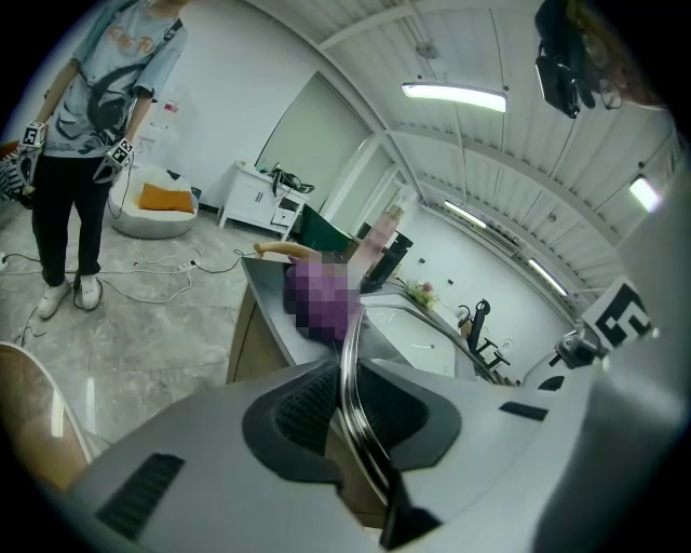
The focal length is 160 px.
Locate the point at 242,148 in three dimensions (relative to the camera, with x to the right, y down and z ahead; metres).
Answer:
(-1.396, -1.756, 1.624)

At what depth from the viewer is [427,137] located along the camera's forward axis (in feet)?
6.744

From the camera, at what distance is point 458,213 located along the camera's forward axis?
379.5cm

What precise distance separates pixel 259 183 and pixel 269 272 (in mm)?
2086

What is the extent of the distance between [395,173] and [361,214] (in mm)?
1394

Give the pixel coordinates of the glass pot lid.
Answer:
(349,355)

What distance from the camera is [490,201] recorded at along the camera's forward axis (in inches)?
104.43

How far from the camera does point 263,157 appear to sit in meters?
1.951

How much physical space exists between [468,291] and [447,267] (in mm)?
910

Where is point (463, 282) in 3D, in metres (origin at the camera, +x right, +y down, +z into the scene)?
(3.374, 0.107, 4.097)

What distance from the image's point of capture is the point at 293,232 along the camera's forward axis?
2938mm

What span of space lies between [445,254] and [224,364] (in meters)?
5.301

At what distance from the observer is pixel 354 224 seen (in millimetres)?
4077

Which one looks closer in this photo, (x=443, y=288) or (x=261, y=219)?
(x=261, y=219)

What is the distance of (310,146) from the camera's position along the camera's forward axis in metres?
2.260

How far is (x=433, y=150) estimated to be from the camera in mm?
2544

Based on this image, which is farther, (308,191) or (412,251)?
(412,251)
